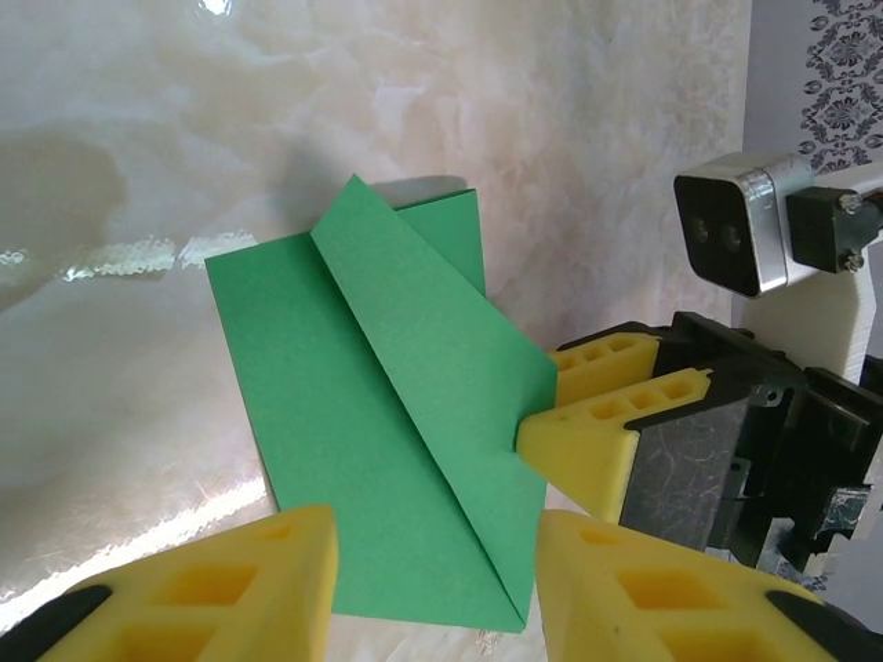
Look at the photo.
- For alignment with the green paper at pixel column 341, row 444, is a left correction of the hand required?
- Yes.
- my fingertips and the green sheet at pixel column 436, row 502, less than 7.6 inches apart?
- Yes.
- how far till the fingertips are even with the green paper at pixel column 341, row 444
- That'd be 4.7 centimeters.
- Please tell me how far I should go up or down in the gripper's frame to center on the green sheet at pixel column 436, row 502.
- Shift 4.9 centimeters down.
